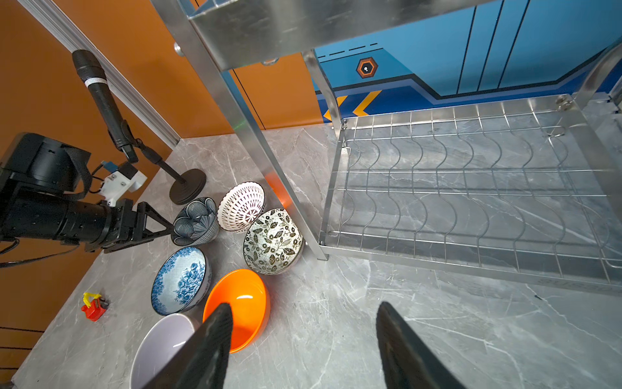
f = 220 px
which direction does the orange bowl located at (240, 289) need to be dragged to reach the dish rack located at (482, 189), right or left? Right
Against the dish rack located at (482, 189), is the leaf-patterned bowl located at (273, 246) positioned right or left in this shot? Left
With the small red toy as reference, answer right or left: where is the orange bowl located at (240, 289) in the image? Right
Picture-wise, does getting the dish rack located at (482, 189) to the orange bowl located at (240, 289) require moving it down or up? Down
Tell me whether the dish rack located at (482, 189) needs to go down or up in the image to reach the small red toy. Down
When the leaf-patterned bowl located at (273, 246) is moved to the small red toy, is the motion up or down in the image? Down
